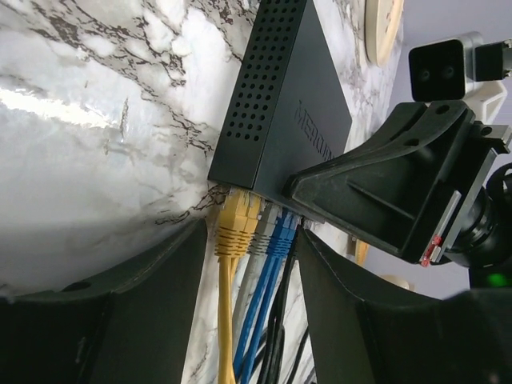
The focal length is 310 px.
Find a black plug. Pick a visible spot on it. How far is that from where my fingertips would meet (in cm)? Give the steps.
Where the fingertips would meet: pixel (244, 235), depth ~ 14.9 cm
Black plug: pixel (493, 58), depth ~ 20.0 cm
Ahead = object depth - fingertip depth = 20.0 - 14.9 = 5.1 cm
Right of the fingertips ~ 15.8 cm
Down from the fingertips ~ -10.7 cm
Total distance = sqrt(ahead**2 + right**2 + down**2) = sqrt(5.1**2 + 15.8**2 + (-10.7)**2) = 19.8 cm
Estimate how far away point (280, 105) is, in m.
0.146
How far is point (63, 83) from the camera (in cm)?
8.3
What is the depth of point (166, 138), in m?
0.120
